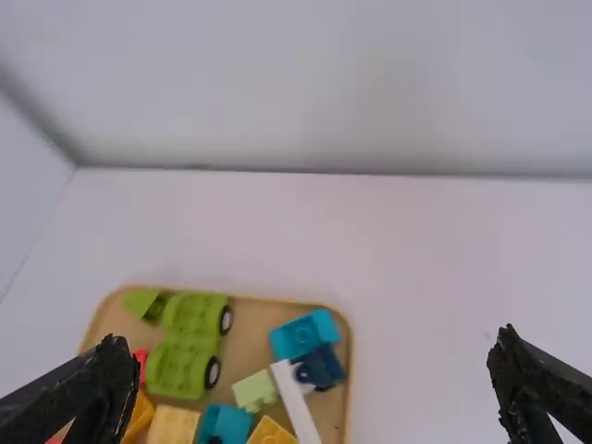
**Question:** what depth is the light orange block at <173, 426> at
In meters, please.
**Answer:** 0.299 m.

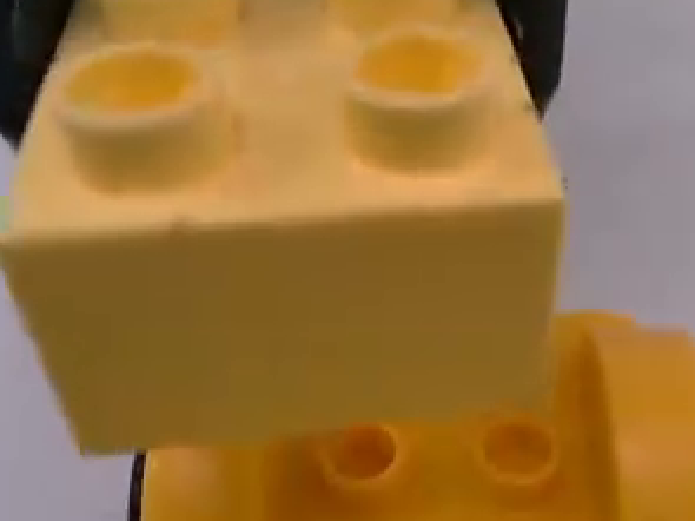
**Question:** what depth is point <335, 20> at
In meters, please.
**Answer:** 0.071 m.

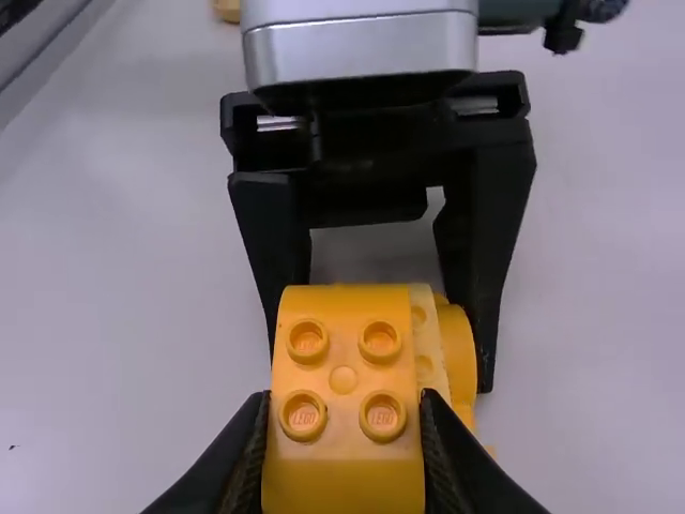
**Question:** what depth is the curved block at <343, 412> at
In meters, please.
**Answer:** 0.087 m.

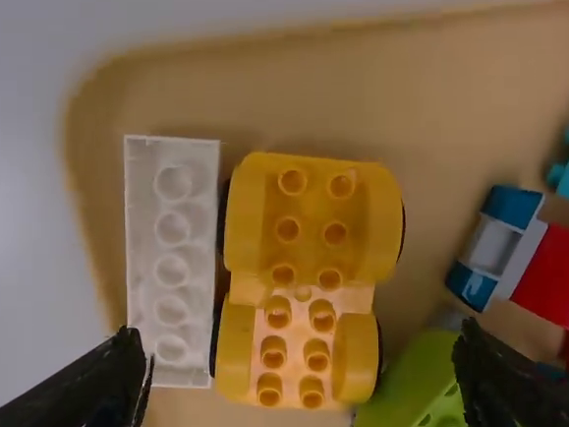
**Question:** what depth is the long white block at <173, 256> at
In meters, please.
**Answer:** 0.139 m.

